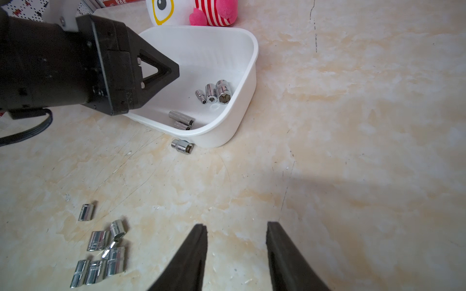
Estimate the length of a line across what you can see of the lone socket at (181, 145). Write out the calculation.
True span ≈ 3.3 cm
Edges: (171, 142), (191, 149)
Span in the image = √((191 − 171)² + (149 − 142)²) = 21 px
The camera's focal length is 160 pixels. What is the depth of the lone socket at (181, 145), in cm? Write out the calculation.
Distance = focal length × true span ÷ span in the image = 160 × 3.3 ÷ 21 = 25.1 cm
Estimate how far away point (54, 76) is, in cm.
11.6
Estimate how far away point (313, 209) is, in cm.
17.6
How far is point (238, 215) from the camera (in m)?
0.193
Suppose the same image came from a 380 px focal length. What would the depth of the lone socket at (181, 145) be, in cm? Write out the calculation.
Distance = focal length × true span ÷ span in the image = 380 × 3.3 ÷ 21 = 59.7 cm
